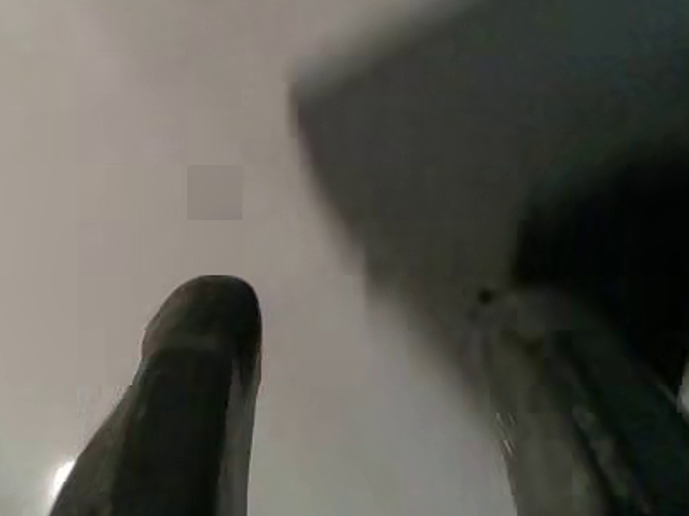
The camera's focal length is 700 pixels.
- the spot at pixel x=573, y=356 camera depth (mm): 77
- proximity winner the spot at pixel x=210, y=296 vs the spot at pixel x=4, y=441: spot at pixel x=210, y=296
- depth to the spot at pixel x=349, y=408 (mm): 810
